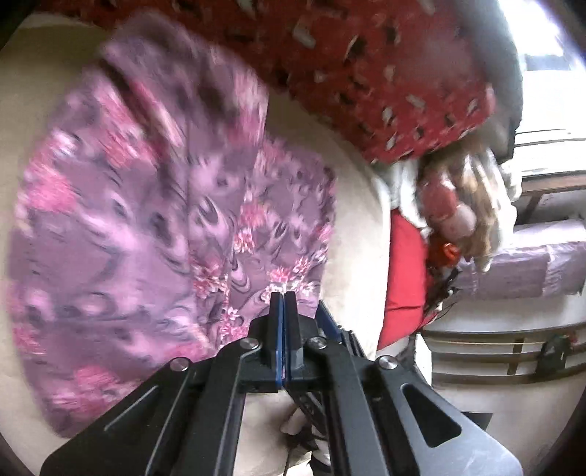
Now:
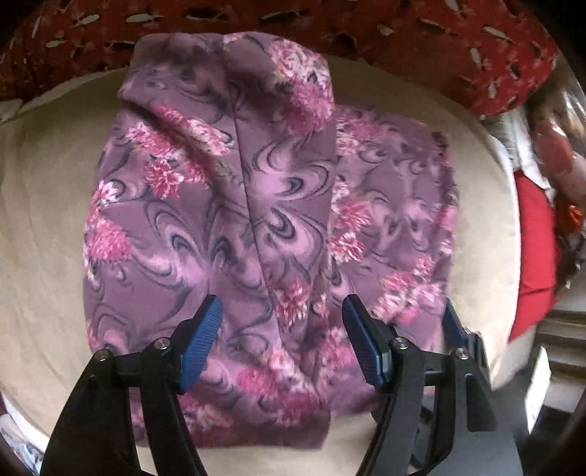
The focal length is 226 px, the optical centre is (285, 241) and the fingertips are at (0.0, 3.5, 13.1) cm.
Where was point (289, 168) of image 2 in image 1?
[219, 170]
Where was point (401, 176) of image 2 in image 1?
[292, 194]
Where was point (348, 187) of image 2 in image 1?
[252, 195]
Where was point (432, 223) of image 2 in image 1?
[310, 234]
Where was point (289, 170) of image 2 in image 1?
[219, 172]
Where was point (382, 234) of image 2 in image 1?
[270, 235]
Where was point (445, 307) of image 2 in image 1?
[318, 303]
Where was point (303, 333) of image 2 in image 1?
[211, 308]
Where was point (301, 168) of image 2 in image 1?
[228, 173]
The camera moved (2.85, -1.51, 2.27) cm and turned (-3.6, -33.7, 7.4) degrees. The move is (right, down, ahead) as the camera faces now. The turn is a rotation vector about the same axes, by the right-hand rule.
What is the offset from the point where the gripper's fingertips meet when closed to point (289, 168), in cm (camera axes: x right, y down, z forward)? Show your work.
Same point in image 1: (219, 170)
Lens distortion: too large to triangulate
Depth by eye ~ 13.9 cm
Right of the camera ~ 0.3 cm
Down from the camera ~ -4.7 cm
From the fingertips = (right, down, depth) - fingertips = (0.3, -4.7, 13.9) - (0.0, 3.5, 13.1) = (0.3, -8.2, 0.8) cm
Is that point where the fingertips would close? no
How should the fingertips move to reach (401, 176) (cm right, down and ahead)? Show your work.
Same point in image 1: (292, 194)
Lens distortion: too large to triangulate
Depth by eye ~ 16.1 cm
Right of the camera ~ 9.4 cm
Down from the camera ~ -5.3 cm
From the fingertips = (right, down, depth) - fingertips = (9.4, -5.3, 16.1) - (0.0, 3.5, 13.1) = (9.4, -8.8, 3.0) cm
Is that point where the fingertips would close? no
